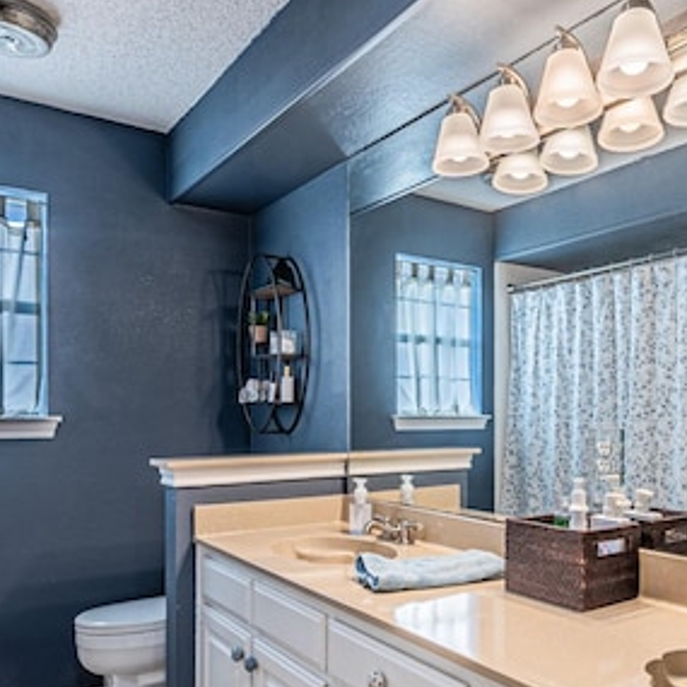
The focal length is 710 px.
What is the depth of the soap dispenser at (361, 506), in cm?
230.5
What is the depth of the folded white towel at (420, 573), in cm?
165.7
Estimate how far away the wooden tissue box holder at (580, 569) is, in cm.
144.8
